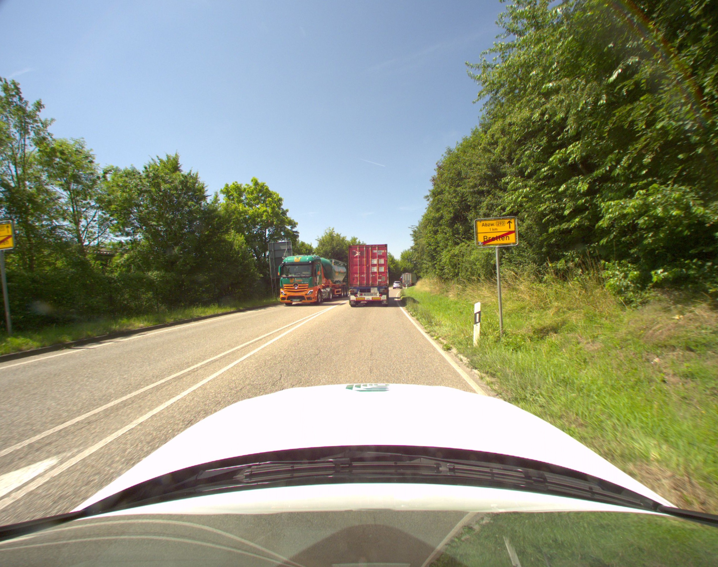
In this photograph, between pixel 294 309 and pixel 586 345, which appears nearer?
pixel 586 345

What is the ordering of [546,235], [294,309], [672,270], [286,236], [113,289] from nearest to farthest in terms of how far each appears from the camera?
[672,270]
[546,235]
[113,289]
[294,309]
[286,236]

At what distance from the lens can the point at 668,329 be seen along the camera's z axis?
433 cm

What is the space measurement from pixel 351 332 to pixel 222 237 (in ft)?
58.6

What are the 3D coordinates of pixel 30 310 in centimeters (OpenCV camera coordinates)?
(-1066, 91, 859)

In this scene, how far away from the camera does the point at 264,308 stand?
57.1ft

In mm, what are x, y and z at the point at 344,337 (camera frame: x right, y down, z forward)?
(-532, 1492, 7340)

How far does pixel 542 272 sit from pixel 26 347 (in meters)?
14.6

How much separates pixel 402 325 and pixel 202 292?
15.5 metres

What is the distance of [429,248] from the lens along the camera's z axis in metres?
22.9

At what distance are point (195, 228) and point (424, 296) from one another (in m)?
17.9

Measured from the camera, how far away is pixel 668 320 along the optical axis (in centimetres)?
446

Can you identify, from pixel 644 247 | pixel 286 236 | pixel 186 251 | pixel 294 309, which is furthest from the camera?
pixel 286 236

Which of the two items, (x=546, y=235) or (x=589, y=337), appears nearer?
(x=589, y=337)

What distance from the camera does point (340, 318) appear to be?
1141 cm

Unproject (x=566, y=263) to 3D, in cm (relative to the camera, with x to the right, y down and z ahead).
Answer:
(594, -54, 788)

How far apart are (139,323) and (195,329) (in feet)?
6.20

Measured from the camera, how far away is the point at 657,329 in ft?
14.9

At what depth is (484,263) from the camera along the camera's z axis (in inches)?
500

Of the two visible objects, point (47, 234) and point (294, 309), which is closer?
point (47, 234)

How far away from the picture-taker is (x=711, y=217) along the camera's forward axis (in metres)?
4.39

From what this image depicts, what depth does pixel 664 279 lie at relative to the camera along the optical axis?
5.67 m

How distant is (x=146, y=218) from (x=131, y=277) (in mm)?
5719
